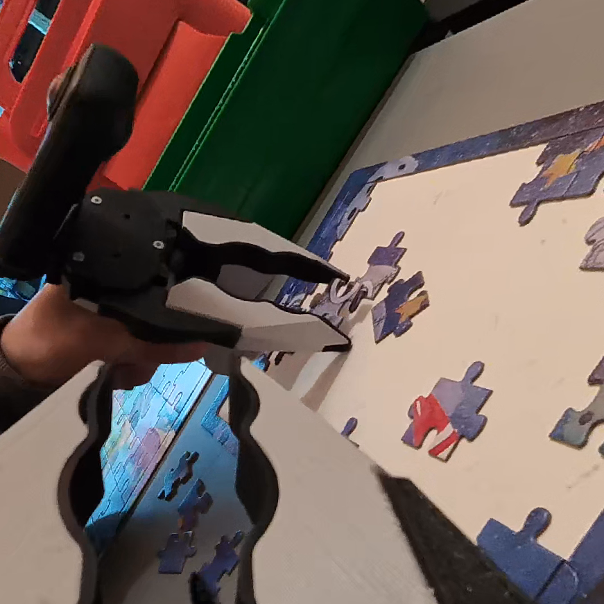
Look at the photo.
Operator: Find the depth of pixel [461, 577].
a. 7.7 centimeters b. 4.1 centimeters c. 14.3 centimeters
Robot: a. 7.7 centimeters
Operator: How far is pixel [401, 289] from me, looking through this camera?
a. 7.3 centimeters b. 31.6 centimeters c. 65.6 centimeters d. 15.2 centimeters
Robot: b. 31.6 centimeters
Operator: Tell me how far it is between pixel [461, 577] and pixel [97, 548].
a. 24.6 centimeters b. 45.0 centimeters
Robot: b. 45.0 centimeters
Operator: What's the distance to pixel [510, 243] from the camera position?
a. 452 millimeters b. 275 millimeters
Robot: b. 275 millimeters
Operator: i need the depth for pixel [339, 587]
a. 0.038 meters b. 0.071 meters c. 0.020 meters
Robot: b. 0.071 meters
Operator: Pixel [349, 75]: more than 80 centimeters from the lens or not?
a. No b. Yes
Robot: a. No
